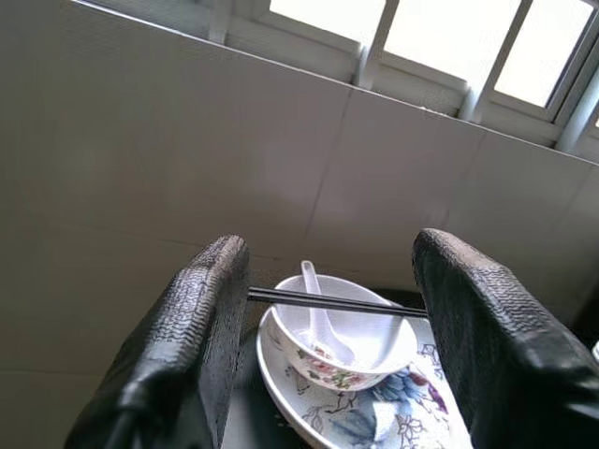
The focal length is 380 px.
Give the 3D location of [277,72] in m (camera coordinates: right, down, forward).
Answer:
(-0.023, -0.164, 0.415)

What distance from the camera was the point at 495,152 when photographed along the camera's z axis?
0.514 metres

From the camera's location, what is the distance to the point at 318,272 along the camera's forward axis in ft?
1.762

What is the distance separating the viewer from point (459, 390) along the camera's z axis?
7.4cm

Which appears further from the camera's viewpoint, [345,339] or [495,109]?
[495,109]

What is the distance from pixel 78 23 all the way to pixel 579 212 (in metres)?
0.713

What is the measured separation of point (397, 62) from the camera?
52.4 cm

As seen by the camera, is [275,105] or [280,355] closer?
[280,355]

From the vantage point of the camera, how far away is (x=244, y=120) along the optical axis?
42.9 cm

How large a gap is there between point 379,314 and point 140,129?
1.048 ft

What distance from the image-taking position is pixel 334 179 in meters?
0.481

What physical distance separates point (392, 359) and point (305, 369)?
84 millimetres

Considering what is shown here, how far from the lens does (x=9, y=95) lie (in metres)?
0.376

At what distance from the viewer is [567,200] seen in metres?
0.573

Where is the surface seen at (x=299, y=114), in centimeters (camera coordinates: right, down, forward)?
(0.1, -12.4, 43.8)

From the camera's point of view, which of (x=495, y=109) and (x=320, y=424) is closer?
(x=320, y=424)

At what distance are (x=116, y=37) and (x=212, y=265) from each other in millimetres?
387
